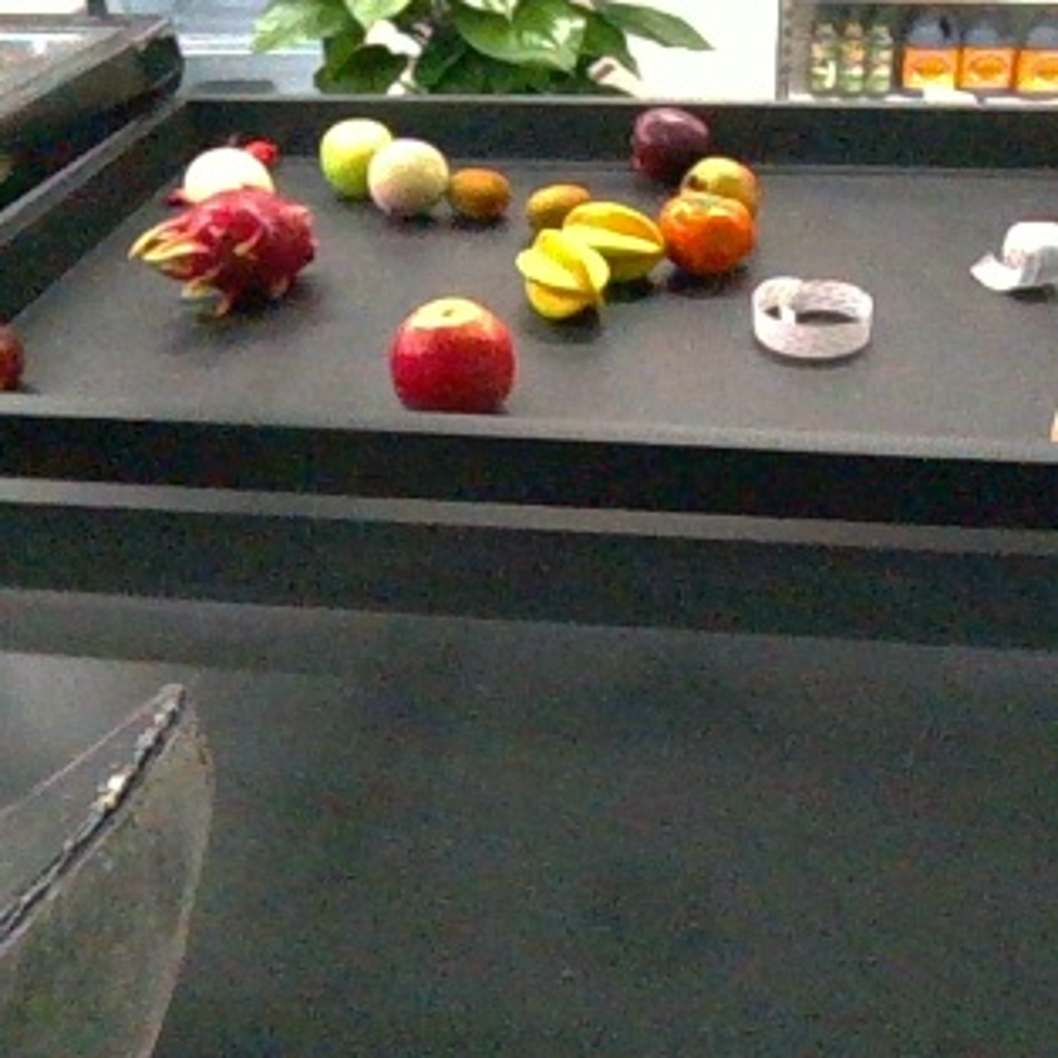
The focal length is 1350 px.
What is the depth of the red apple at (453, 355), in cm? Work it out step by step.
True span ≈ 9.0 cm
Endpoints: (392, 355), (513, 355)
Span in pixels = 513 - 392 = 121 px
Distance = focal length × true span / span in pixels = 1350 × 9.0 / 121 = 100.4 cm
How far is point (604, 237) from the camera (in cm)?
117.2
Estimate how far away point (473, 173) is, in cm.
133.6
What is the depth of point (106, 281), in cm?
123.1
